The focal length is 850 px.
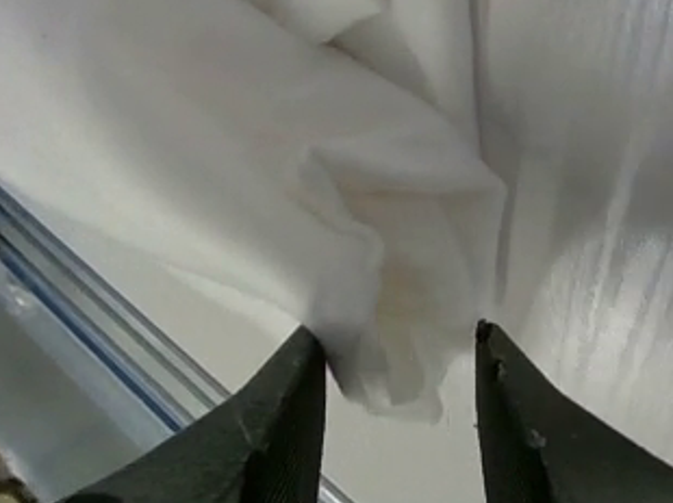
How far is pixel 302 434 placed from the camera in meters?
0.116

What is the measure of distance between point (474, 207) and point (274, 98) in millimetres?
43

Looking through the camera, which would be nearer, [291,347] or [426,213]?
[291,347]

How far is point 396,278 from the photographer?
0.153 meters

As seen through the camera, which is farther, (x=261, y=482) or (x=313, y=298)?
(x=313, y=298)

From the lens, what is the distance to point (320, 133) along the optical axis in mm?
154

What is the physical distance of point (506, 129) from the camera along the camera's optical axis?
0.153 meters

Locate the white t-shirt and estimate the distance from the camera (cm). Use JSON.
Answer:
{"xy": [155, 70], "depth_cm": 16.4}

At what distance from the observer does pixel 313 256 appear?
14.3 centimetres

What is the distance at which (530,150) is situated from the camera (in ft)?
0.498

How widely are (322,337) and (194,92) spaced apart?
5.5 centimetres

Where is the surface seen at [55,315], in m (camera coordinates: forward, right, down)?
(0.466, -0.149, 0.034)

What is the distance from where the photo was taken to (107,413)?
489mm

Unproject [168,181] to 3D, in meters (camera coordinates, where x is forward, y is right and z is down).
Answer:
(0.157, -0.030, -0.013)

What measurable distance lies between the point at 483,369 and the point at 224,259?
0.050 metres

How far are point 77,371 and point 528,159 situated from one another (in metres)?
0.396

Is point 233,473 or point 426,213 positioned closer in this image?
point 233,473

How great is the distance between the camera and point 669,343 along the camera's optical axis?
0.496ft
